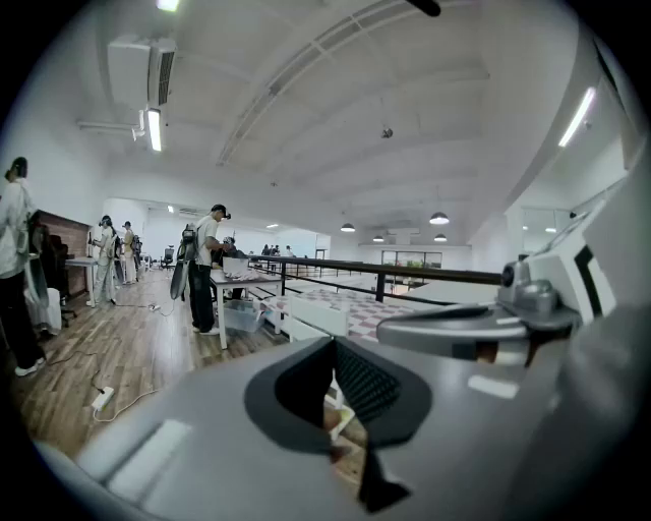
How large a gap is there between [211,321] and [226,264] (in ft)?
2.550

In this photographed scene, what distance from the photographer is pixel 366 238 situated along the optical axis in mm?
6016

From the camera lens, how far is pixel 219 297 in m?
1.307

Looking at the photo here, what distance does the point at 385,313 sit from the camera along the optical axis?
0.859 metres

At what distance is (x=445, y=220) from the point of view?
3.372m

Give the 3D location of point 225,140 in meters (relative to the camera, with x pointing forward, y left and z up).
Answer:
(2.350, 2.180, 2.484)

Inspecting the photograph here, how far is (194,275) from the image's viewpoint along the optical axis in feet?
4.530

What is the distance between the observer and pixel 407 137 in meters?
2.412

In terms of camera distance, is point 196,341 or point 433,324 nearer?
point 433,324

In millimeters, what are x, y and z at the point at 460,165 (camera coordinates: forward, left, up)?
(2641, -3109, 2253)

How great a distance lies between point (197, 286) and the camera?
4.592 ft

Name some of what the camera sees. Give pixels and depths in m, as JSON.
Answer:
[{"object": "chair", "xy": [315, 315], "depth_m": 0.649}]

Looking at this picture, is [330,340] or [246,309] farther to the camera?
[246,309]

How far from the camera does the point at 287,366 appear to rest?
0.061m

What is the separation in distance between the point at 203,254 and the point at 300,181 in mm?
3913

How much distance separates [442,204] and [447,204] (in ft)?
0.452

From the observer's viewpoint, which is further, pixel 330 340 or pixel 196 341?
pixel 196 341

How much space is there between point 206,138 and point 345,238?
5251 mm
